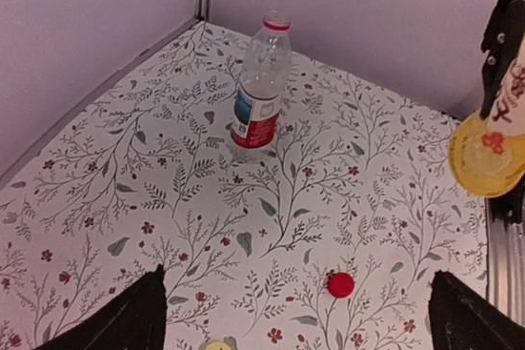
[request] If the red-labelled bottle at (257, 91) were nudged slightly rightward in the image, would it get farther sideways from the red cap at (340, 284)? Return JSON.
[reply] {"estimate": "no"}
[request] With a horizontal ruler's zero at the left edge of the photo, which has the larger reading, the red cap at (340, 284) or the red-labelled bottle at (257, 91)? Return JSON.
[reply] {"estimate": "the red cap"}
